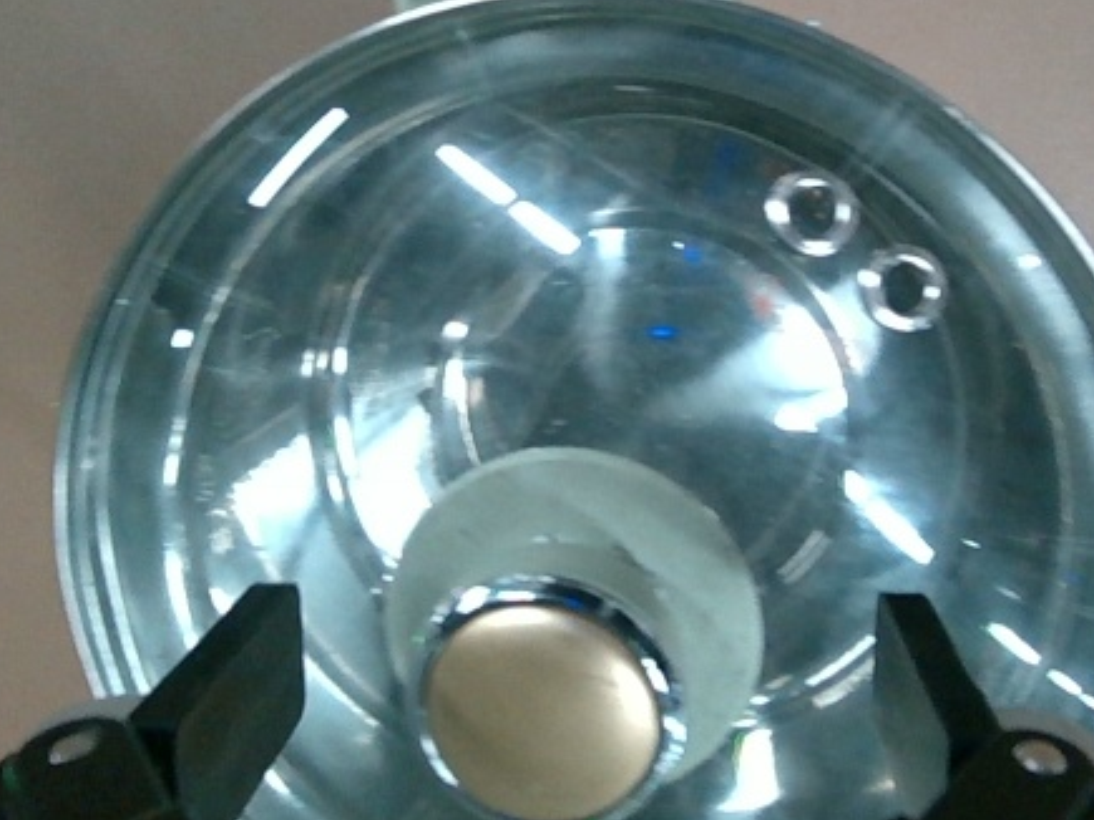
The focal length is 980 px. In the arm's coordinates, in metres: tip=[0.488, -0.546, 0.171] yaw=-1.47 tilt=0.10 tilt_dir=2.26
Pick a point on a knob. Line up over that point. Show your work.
Knob: at (549, 715)
Going straight down, the gripper lands at: (590, 646)
Error right in the image ≈ -0.003 m
Error up in the image ≈ 0.000 m
Image right, in the arm's axes = (cos(yaw), sin(yaw)) = (cos(-1.47), sin(-1.47)) = (0.101, -0.995)
Image up, in the arm's axes = (-sin(yaw), cos(yaw)) = (0.995, 0.101)
Move = error right × image right + error up × image up = -0.003 × (0.101, -0.995) + 0.000 × (0.995, 0.101) = (0.000, 0.003) m
Target = tip + move = (0.488, -0.546) + (0.000, 0.003) = (0.488, -0.543) m
Length of the move = √(0.000² + 0.003²) = 0.003 m
Lined up to begin with (within 0.02 m)? 0.003 < 0.02, so yes
